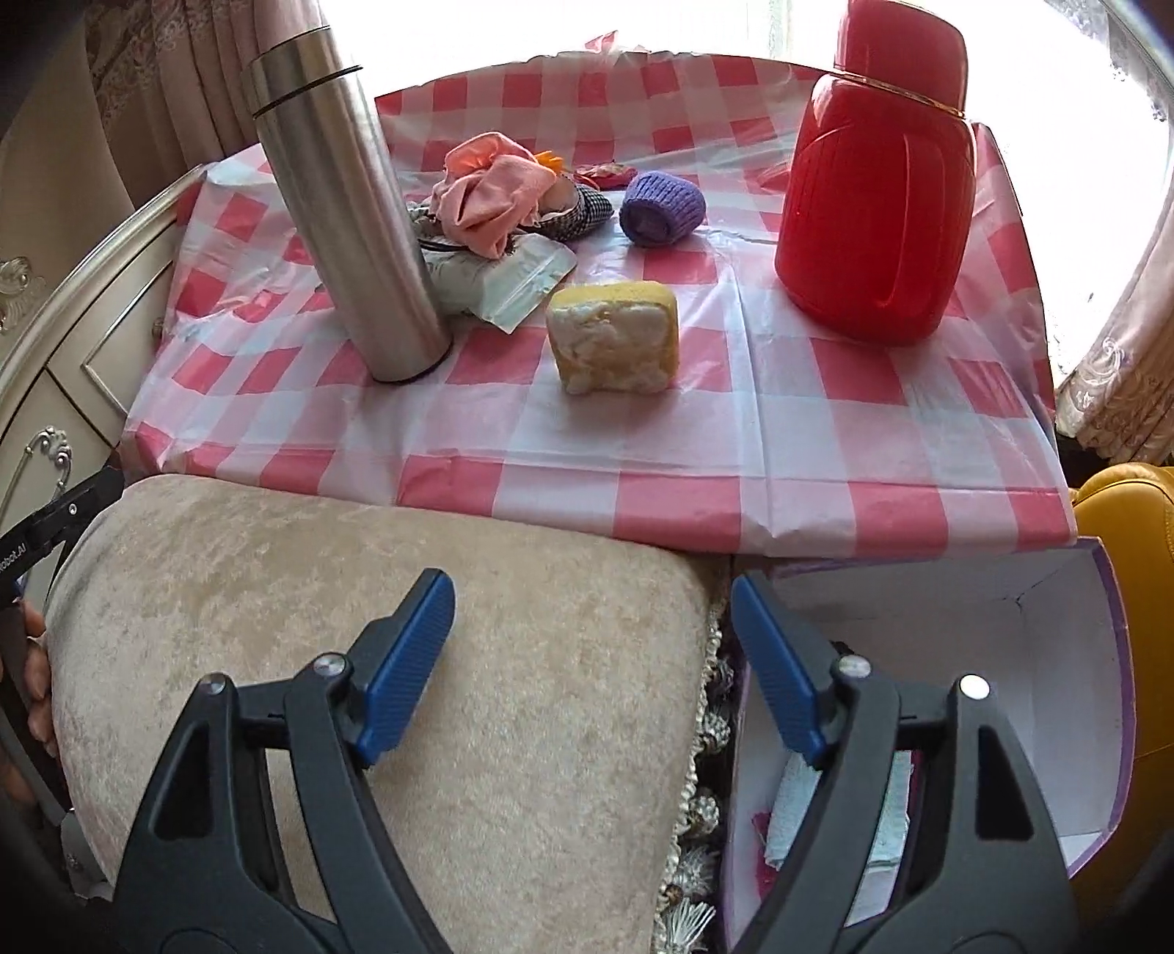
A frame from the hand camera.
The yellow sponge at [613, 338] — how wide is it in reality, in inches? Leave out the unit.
2.5
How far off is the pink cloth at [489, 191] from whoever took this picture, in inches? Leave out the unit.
9.5
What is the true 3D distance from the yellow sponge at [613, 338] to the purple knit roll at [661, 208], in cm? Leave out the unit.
16.7
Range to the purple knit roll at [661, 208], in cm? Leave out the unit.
30.3
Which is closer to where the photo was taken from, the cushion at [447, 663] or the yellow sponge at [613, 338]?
cushion
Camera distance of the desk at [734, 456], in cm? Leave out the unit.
21.0
